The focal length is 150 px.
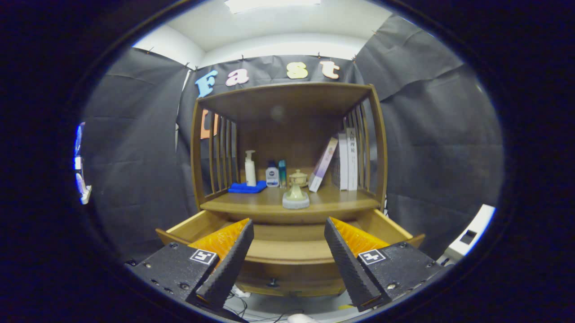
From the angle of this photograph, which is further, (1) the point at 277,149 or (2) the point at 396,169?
(2) the point at 396,169

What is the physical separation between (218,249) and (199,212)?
0.372m

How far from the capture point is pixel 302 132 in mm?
694

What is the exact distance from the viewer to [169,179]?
815 mm

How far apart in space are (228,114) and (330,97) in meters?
0.415

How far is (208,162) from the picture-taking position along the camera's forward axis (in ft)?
3.303

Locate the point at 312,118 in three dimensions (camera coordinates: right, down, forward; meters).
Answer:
(0.103, -0.256, 0.681)

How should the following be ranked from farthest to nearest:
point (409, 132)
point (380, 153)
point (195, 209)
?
1. point (195, 209)
2. point (409, 132)
3. point (380, 153)

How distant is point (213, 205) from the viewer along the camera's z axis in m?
0.394

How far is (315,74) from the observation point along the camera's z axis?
1.041 meters

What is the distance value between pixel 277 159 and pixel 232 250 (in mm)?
632

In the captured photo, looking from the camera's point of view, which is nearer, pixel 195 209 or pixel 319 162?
pixel 319 162

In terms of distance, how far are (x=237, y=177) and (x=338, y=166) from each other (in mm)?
484

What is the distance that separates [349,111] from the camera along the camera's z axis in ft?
1.816

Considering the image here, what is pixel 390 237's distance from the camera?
0.218 m

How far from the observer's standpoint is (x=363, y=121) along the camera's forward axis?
0.431 m

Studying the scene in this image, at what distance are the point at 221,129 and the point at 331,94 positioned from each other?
48.3 cm

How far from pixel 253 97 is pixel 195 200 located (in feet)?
1.396

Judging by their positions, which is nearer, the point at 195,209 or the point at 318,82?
the point at 318,82

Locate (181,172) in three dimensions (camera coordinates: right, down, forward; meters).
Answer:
(-0.935, 0.087, 0.965)

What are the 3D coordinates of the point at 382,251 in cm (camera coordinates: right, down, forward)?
(5.9, 6.6, 6.1)

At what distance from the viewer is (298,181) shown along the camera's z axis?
0.622m

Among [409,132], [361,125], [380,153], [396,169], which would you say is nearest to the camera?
[380,153]
